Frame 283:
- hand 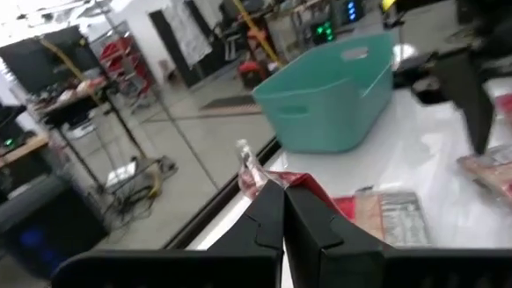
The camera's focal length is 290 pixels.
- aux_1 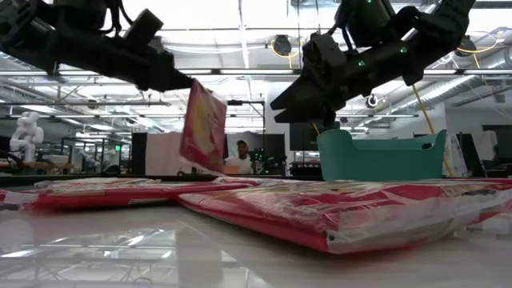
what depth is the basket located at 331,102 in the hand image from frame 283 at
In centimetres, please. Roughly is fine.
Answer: 39 centimeters
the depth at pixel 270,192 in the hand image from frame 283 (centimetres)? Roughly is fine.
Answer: 9 centimeters
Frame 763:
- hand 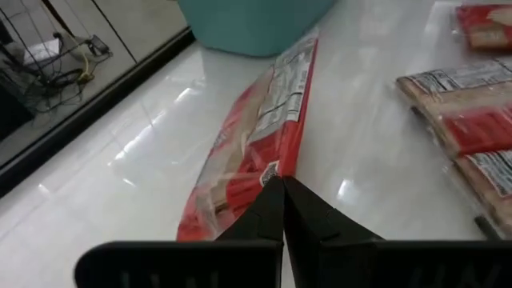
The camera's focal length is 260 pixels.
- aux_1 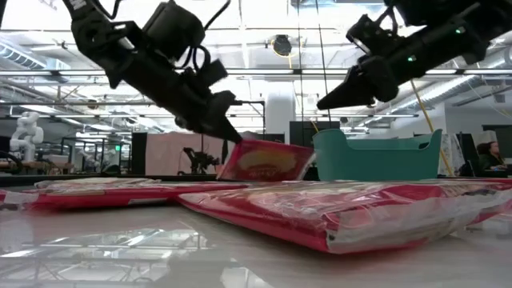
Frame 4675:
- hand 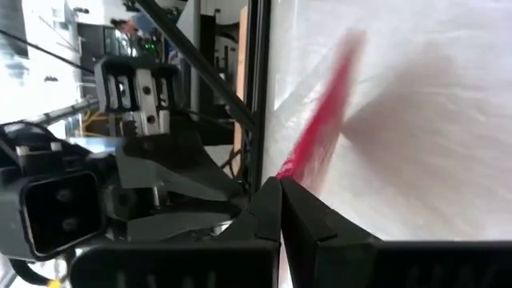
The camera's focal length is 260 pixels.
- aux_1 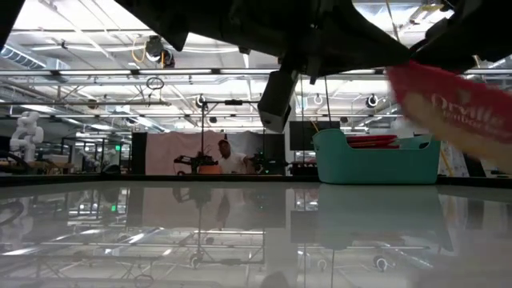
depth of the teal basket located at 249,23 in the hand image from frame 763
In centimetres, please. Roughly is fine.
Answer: 29 centimeters
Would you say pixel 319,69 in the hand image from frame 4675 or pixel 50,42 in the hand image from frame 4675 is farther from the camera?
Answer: pixel 50,42 in the hand image from frame 4675
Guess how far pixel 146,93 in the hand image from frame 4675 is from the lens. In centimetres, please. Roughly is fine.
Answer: 18 centimeters
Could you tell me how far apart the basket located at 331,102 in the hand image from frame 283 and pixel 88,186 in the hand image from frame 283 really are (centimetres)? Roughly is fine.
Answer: 287 centimeters
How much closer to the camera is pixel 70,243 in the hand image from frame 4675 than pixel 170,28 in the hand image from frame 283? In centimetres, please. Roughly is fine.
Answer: 524 centimeters
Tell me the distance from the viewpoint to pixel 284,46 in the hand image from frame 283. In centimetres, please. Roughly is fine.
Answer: 459 centimeters
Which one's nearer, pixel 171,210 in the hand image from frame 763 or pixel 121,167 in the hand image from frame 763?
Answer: pixel 171,210 in the hand image from frame 763
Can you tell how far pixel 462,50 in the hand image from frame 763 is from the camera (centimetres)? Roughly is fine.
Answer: 28 centimeters
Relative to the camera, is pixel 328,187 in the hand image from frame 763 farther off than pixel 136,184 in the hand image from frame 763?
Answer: no
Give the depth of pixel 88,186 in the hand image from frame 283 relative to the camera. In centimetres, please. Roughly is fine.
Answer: 267 centimeters
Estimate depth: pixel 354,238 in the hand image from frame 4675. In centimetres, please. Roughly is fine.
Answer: 6 centimeters
